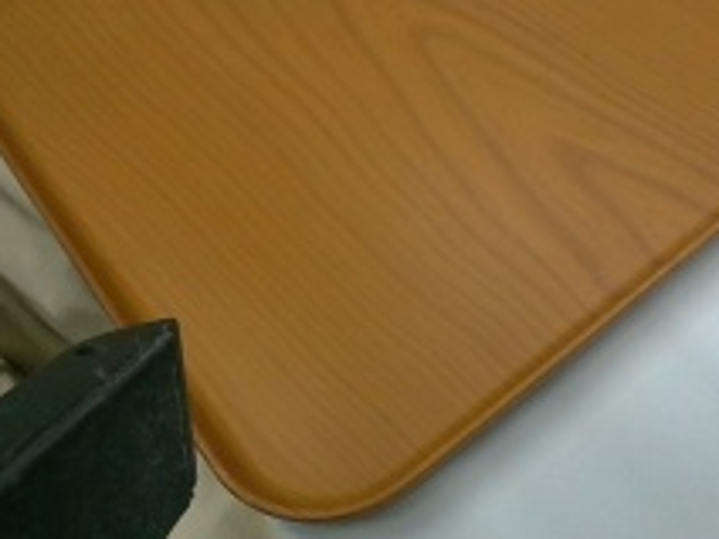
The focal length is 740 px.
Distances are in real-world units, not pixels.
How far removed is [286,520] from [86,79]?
0.195 meters

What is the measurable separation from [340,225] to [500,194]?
0.169ft

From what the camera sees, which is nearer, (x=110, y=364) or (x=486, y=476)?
(x=110, y=364)

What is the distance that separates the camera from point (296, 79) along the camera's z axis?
280mm

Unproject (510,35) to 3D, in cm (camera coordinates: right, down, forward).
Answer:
(5.7, -8.8, 27.4)

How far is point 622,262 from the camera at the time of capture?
0.210 metres

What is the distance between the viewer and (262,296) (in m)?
0.229

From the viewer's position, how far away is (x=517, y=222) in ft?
0.741

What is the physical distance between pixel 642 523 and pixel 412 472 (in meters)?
0.059

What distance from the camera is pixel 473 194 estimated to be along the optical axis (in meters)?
0.235

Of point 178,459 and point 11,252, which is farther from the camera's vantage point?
point 11,252

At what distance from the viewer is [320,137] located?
262 millimetres

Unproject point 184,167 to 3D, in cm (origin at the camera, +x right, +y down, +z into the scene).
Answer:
(-5.8, -3.4, 26.5)

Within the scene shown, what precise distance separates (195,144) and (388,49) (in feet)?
0.258

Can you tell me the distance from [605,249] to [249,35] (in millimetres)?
166

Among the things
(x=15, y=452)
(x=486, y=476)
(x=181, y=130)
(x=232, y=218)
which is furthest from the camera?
(x=181, y=130)

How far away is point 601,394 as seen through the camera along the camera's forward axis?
0.628 feet

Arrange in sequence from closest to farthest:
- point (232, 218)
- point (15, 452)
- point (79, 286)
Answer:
point (15, 452) → point (232, 218) → point (79, 286)

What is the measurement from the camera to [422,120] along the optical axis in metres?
0.257

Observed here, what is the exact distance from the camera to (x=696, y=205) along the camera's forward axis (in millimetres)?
216

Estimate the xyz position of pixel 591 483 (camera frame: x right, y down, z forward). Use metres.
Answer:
(0.059, 0.055, 0.179)

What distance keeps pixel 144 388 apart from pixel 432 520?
0.386 feet
